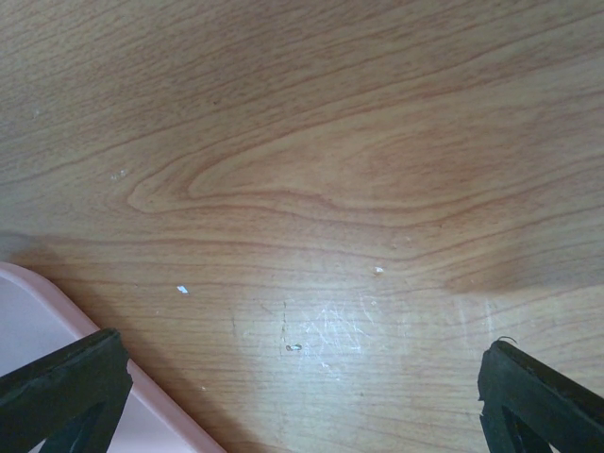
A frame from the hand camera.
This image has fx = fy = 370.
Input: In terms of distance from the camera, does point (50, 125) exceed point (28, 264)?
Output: Nope.
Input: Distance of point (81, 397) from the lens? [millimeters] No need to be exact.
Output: 78 mm.
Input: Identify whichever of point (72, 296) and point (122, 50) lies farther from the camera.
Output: Point (72, 296).
